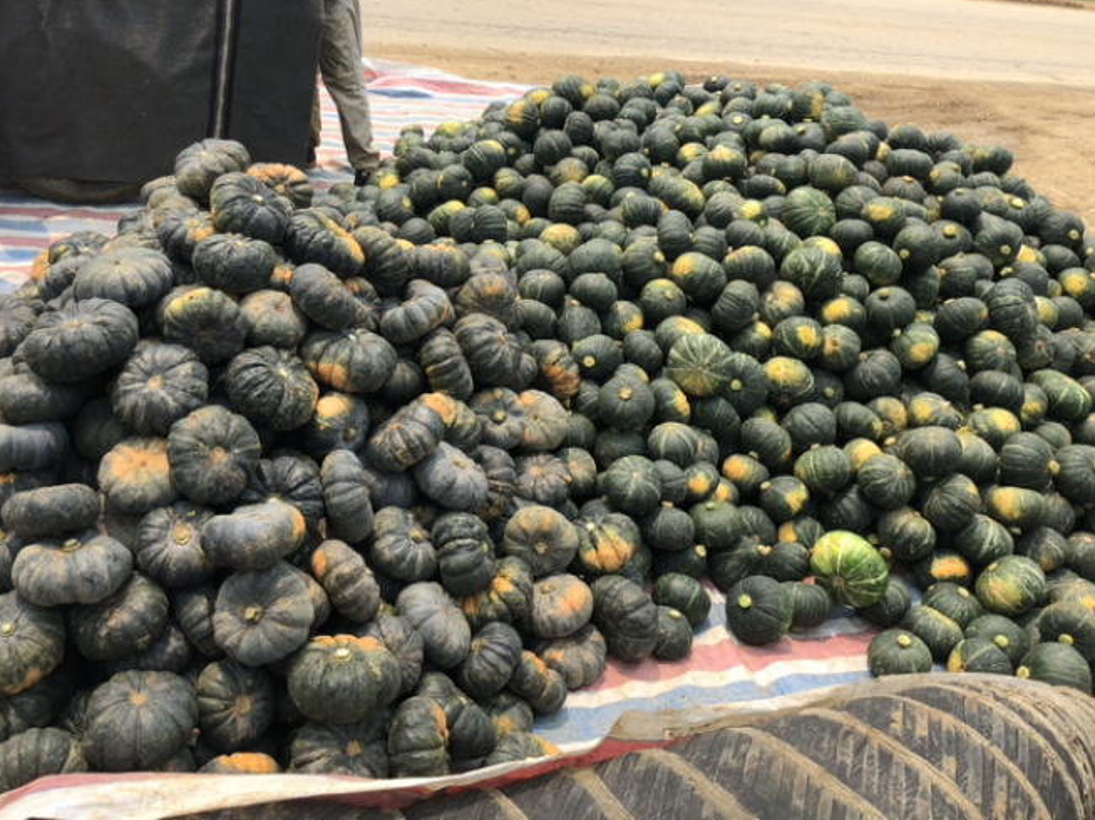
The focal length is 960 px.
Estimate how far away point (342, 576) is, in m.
3.47
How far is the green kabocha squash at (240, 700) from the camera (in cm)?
327.0
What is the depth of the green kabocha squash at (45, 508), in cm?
337.9
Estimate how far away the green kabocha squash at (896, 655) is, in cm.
419.9
